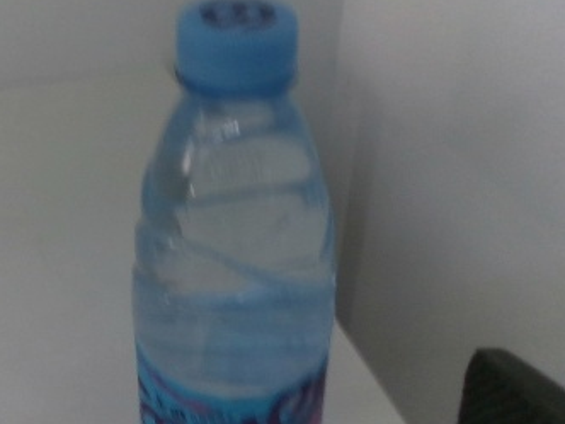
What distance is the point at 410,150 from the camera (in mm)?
548

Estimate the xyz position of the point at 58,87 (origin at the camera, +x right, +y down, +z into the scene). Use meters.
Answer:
(-0.161, -0.090, 0.539)

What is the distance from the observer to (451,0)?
479mm

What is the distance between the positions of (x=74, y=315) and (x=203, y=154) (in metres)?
0.17

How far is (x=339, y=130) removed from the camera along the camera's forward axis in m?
0.65

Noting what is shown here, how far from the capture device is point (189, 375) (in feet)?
0.75

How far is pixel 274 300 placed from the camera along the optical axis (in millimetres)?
213

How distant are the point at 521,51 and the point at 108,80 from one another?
0.923 feet

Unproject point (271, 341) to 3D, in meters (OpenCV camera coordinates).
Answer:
(-0.003, 0.037, 0.219)

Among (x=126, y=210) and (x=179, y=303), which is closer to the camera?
(x=179, y=303)

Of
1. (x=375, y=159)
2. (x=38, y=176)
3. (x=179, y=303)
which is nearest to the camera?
(x=179, y=303)

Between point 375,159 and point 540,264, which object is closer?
point 540,264

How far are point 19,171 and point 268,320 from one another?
0.28m

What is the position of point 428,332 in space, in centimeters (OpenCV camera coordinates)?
(10.1, 8.5, 56.3)

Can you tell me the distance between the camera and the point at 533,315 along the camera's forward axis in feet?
1.50

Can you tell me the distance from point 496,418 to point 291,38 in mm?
106

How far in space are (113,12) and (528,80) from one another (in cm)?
27.9

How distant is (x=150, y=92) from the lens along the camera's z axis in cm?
54.1

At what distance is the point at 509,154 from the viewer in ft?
1.49

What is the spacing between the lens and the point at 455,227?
51.3 cm

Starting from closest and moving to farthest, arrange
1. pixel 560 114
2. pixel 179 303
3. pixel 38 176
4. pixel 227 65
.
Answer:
pixel 227 65 < pixel 179 303 < pixel 560 114 < pixel 38 176

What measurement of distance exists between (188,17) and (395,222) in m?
0.42

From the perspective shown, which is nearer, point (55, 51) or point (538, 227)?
point (538, 227)
